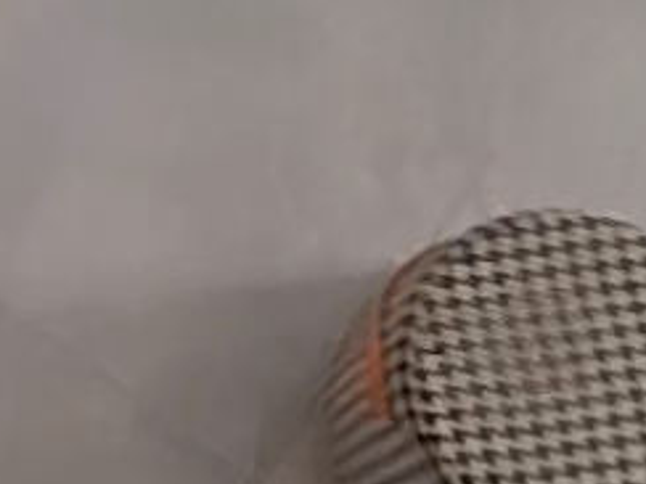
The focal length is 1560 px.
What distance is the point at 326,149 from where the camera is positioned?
4.460 feet

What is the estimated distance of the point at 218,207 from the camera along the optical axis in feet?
4.38

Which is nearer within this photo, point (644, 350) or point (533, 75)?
point (644, 350)

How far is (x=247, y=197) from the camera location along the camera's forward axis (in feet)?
4.40

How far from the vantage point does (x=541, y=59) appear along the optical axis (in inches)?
56.12

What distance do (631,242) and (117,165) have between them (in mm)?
451

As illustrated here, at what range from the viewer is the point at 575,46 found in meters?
1.45

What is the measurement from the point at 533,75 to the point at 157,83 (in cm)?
33.5

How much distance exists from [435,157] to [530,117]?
9.9 cm

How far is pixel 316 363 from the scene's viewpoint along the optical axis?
1.32 m

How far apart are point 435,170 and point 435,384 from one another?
31.6 centimetres

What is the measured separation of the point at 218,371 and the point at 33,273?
0.18m

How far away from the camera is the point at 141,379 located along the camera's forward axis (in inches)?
51.24

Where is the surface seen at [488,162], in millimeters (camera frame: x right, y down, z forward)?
(141, -68, 1358)

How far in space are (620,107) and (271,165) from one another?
1.073 feet

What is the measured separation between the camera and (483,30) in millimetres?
1417

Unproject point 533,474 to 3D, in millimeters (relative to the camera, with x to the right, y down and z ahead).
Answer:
(142, 158, 1075)

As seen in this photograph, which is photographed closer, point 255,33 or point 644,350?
point 644,350

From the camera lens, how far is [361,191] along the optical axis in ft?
4.43

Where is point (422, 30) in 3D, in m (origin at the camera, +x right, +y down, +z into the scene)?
(0.087, -0.188, 1.402)
